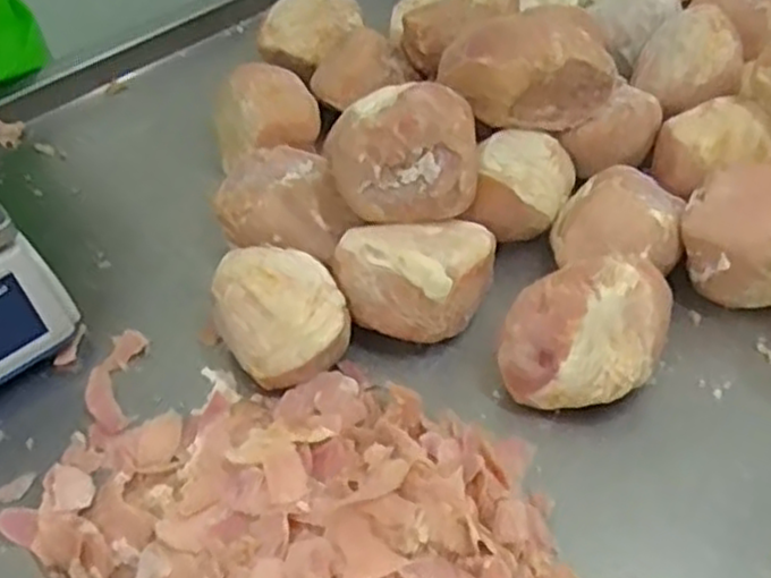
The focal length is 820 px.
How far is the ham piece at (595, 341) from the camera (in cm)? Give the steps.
Edges: (501, 332), (668, 331)
Actual span: about 14.3 cm
Span in pixels = sqrt((668 - 501)^2 + (332 - 331)^2) = 167 px
Depth = focal length * actual span / span in pixels = 820 * 14.3 / 167 = 70.2 cm
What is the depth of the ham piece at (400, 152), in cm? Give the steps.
Edges: (322, 152), (477, 152)
Actual span: about 14.4 cm
Span in pixels = 477 - 322 = 155 px
Depth = focal length * actual span / span in pixels = 820 * 14.4 / 155 = 76.2 cm
